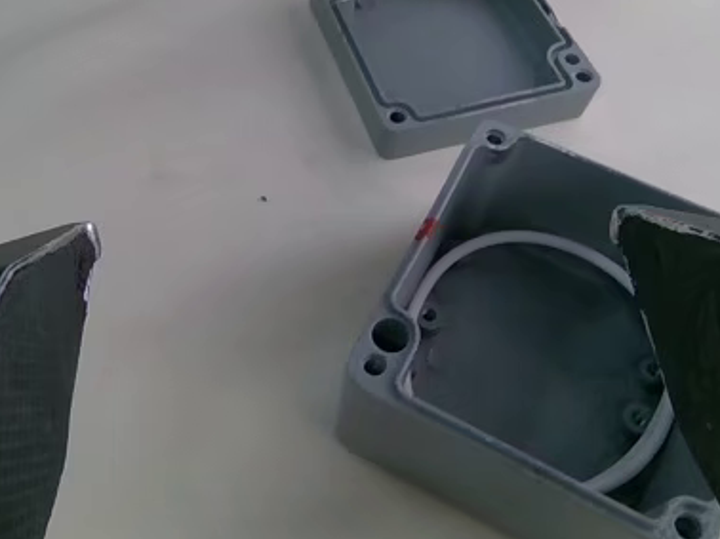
I need the actual distance from the spot at pixel (x=520, y=408) to the spot at pixel (x=370, y=101), not the on-screen one.

~10.0 centimetres

How far from the camera would you say the spot at pixel (x=385, y=400) is?

~14.9 centimetres

What's the depth to the spot at pixel (x=244, y=528)?

~17.4 centimetres

How far into the scene is the spot at pixel (x=46, y=0), counting from the camera?

~25.3 centimetres

What's the camera depth reading for the spot at pixel (x=433, y=437)?

~15.1 centimetres

Which sits closer to the camera, the spot at pixel (x=40, y=507) or the spot at pixel (x=370, y=101), in this frame?

the spot at pixel (x=40, y=507)

What's the camera's distance to the spot at pixel (x=520, y=408)?

~18.9 centimetres

